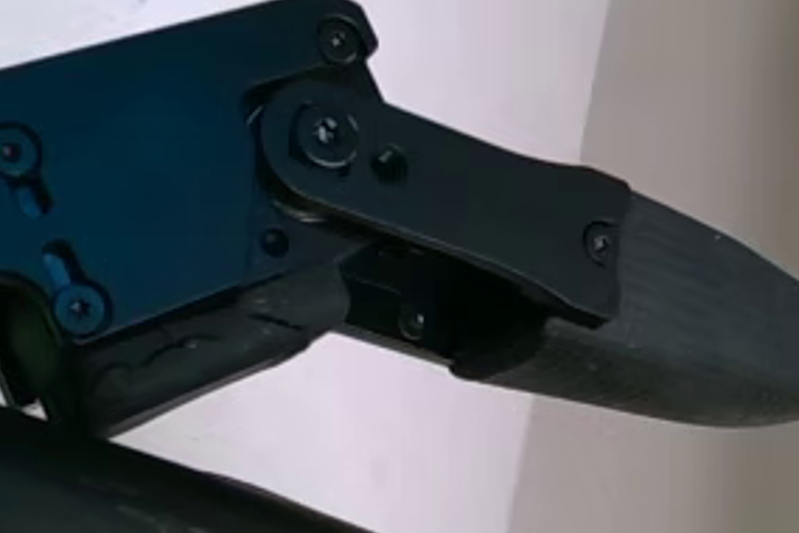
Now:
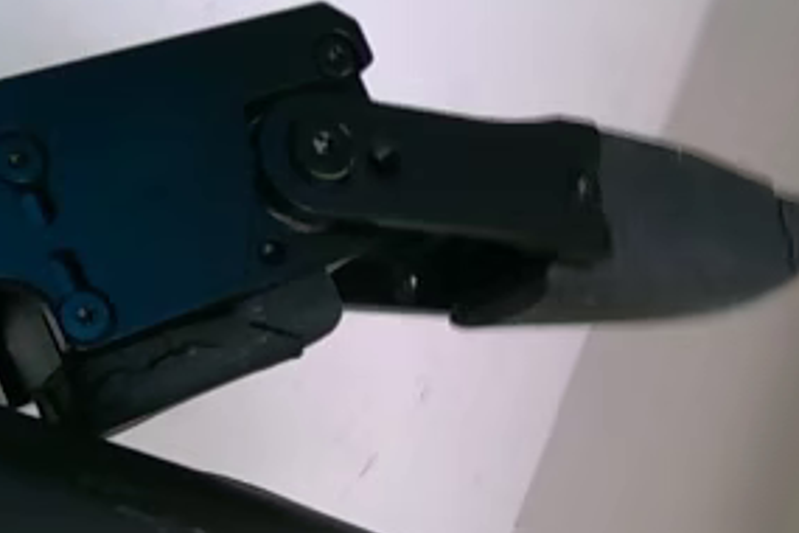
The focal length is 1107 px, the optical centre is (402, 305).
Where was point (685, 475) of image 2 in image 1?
[655, 521]
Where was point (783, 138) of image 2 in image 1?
[695, 172]
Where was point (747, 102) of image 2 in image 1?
[653, 142]
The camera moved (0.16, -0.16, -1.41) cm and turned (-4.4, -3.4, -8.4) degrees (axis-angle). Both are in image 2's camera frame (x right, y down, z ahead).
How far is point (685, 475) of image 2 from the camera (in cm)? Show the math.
In image 1: (655, 521)
Lens distortion: small
Corrected for the turn = (655, 521) rotated by (4.4, 3.4, 8.4) degrees = (693, 476)
Parallax in x = 693 − 685 = 8 px, too small to triangulate
Depth ≈ 67.5 cm
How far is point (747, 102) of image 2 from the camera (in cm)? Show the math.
In image 1: (653, 142)
Lens distortion: small
Corrected for the turn = (653, 142) rotated by (4.4, 3.4, 8.4) degrees = (755, 96)
Parallax in x = 755 − 747 = 8 px, too small to triangulate
Depth ≈ 76.3 cm
